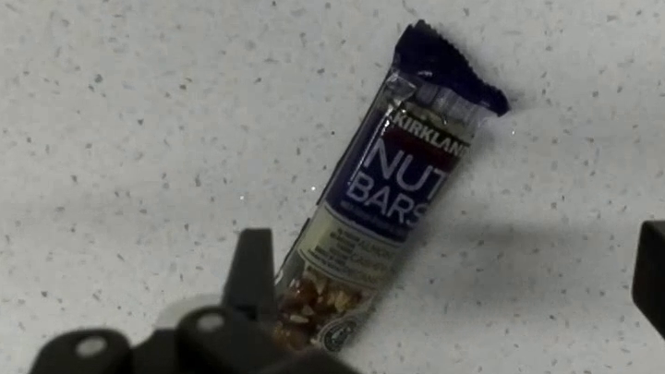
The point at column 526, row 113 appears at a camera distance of 0.250m.
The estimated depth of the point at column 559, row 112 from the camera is 0.250m.
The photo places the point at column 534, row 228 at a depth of 0.266m.
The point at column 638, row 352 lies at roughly 0.286m from the camera.
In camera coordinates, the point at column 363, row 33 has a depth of 0.240m.
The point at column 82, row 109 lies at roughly 0.250m from the camera.
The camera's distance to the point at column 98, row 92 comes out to 0.248m.
